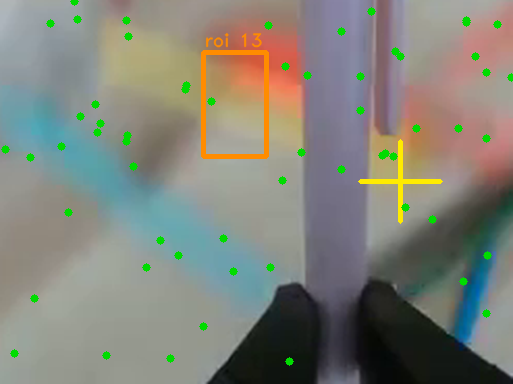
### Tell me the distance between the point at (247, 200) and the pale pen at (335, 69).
18.9 centimetres

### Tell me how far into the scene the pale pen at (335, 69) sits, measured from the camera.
9.2 centimetres

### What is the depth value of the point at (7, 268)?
26.1 centimetres

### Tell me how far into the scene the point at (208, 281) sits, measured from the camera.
27.6 centimetres

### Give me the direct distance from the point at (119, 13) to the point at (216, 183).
7.8 centimetres

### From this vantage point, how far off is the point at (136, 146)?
27.1 centimetres

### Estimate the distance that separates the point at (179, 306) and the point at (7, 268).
6.8 centimetres

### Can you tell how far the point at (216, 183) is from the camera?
27.7 centimetres

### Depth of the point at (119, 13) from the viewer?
27.0 centimetres

